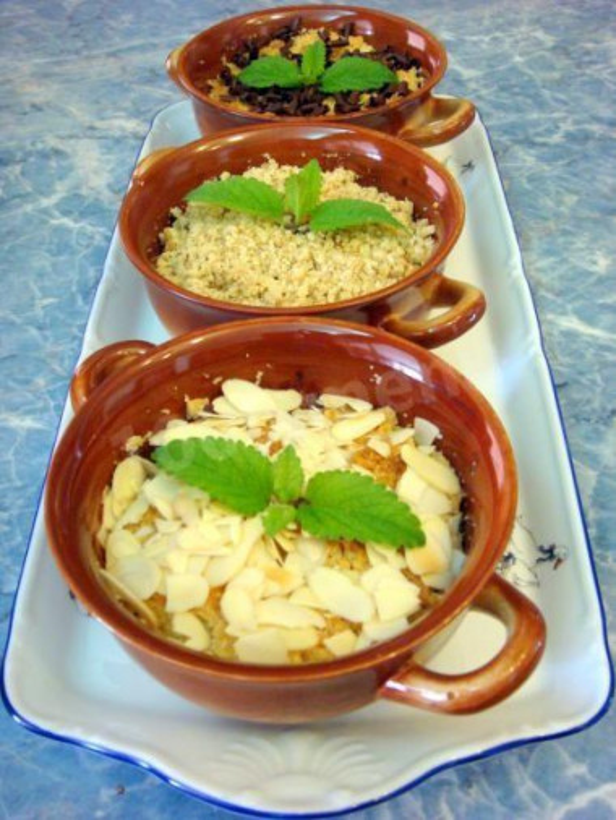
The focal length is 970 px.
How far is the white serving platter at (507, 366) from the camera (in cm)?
23.2
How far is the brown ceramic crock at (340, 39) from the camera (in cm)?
43.0
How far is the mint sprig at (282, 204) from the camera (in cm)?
33.4
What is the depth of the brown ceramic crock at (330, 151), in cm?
34.3
